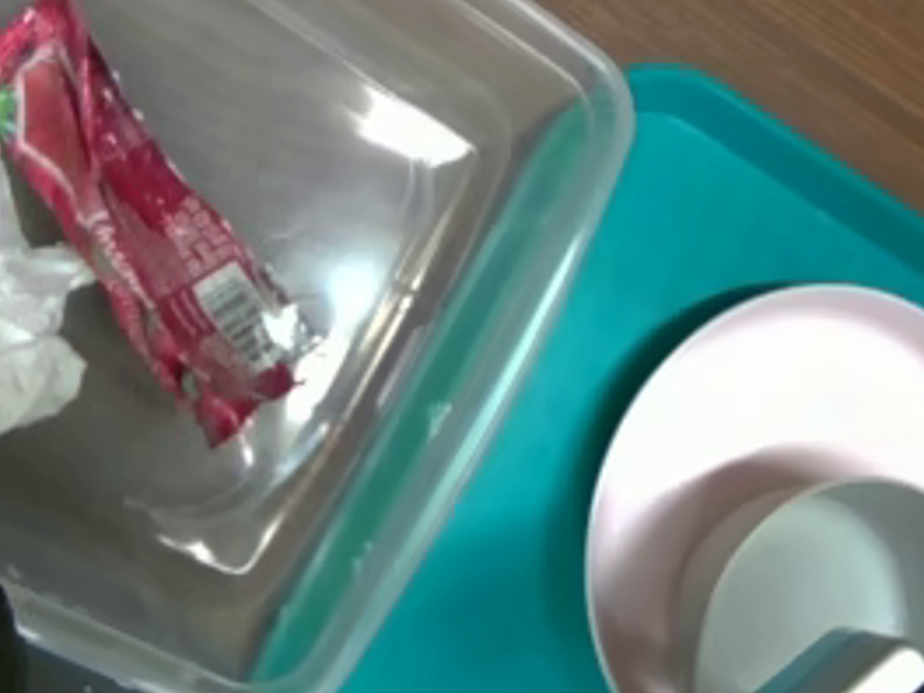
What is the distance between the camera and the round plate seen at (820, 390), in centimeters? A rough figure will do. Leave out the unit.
42
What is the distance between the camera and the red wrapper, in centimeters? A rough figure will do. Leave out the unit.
32
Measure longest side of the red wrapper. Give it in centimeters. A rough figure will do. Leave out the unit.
13
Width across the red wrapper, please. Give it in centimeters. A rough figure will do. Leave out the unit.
3
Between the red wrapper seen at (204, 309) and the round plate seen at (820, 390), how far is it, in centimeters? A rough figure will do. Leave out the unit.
22
